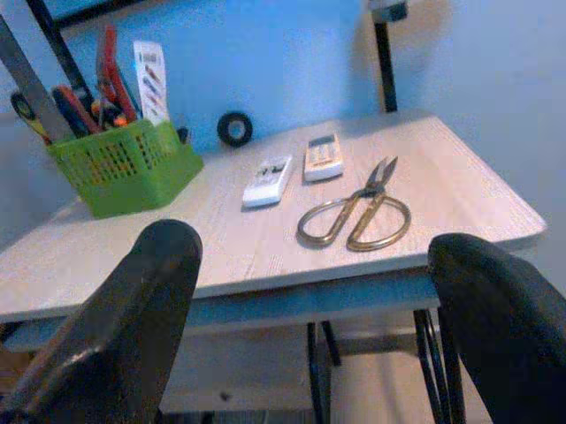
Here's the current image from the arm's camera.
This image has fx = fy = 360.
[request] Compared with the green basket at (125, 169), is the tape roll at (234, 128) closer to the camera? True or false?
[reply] false
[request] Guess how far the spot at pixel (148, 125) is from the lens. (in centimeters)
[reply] 49.8 centimeters or so.
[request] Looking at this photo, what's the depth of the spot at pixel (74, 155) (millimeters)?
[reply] 487 millimeters.
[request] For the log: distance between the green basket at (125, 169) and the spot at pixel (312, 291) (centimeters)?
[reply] Roughly 31.7 centimeters in a straight line.
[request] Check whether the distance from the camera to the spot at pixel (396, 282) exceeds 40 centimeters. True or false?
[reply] false
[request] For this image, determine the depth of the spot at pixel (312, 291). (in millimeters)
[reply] Looks like 326 millimeters.
